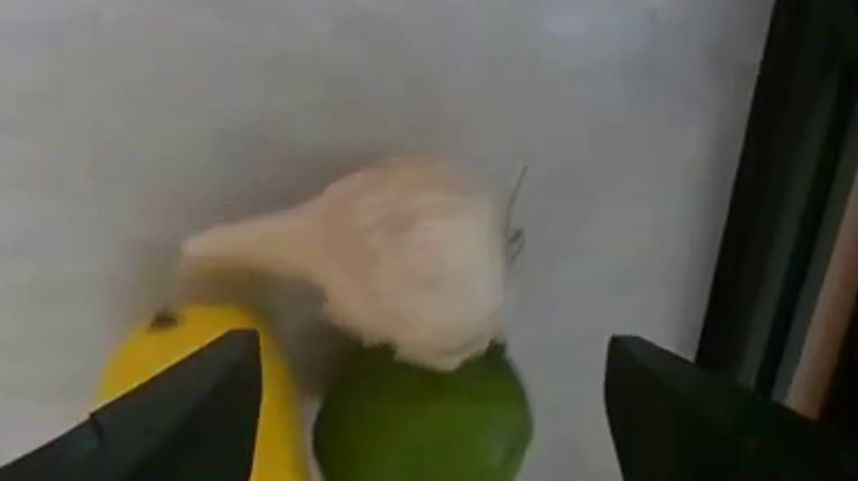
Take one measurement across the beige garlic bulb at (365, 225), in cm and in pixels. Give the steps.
Actual size ≈ 3.7 cm
Edge pixels: (329, 319), (391, 161)
Size in pixels = √((391 - 329)² + (319 - 161)²) = 170 px
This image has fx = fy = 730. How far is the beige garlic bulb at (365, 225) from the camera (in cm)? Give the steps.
Depth = focal length · actual size / size in pixels = 730 · 3.7 / 170 = 15.9 cm
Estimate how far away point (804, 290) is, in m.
0.204
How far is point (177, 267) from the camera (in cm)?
17.8
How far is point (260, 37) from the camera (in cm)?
16.1
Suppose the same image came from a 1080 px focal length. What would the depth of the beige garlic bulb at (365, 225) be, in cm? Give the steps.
Depth = focal length · actual size / size in pixels = 1080 · 3.7 / 170 = 23.5 cm
